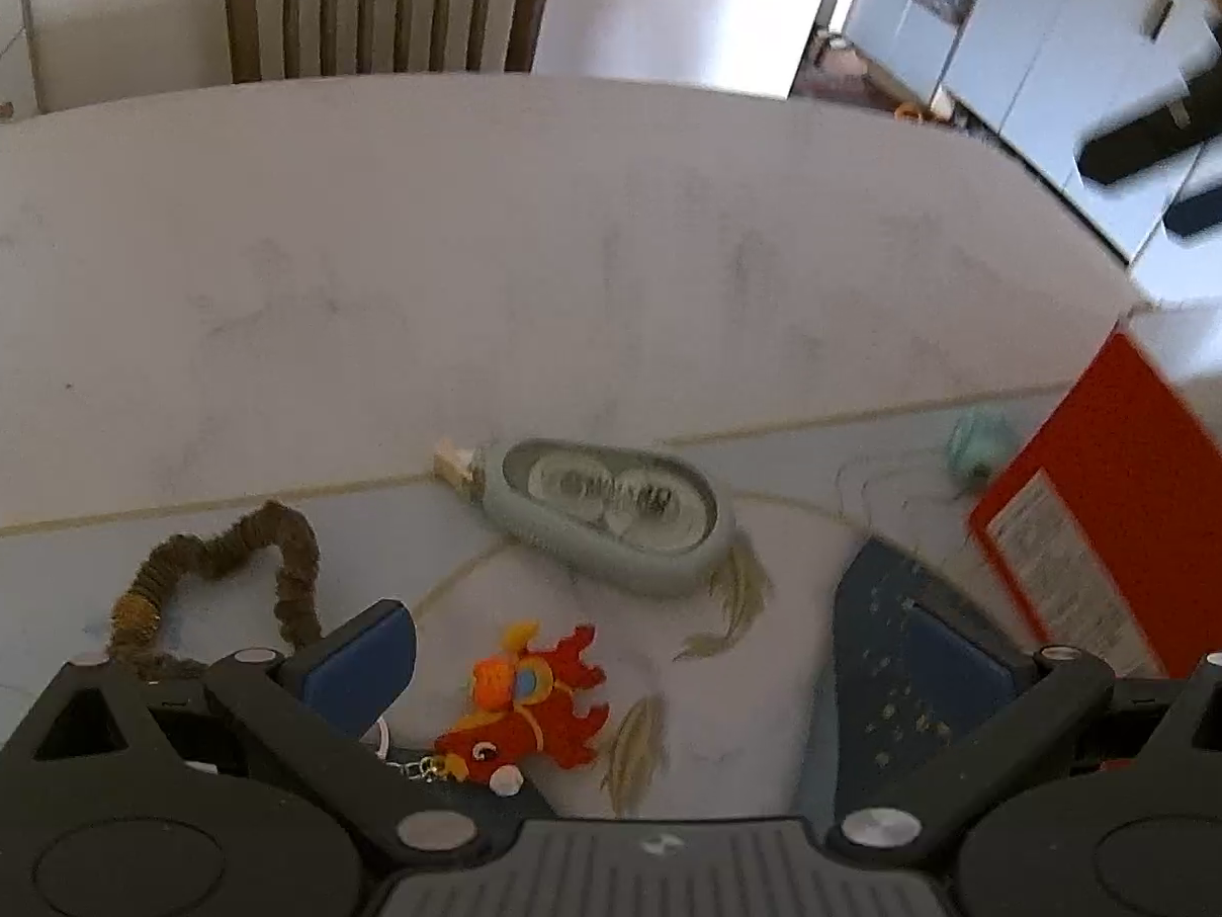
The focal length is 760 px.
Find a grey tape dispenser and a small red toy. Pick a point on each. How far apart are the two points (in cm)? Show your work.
Grey tape dispenser: at (607, 511), depth ≈ 23.9 cm
Small red toy: at (521, 714), depth ≈ 19.0 cm
Difference across the image ≈ 5.4 cm
Depth difference = 23.9 - 19.0 = 4.9 cm
Distance = √(difference across the image² + depth difference²) = √(5.4² + 4.9²) = 7.3 cm
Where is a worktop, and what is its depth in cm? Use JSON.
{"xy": [465, 238], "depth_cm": 33.2}
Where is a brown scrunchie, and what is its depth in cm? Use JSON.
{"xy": [207, 567], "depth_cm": 19.6}
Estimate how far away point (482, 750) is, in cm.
18.3
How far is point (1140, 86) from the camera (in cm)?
169.7
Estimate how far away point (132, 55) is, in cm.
80.9
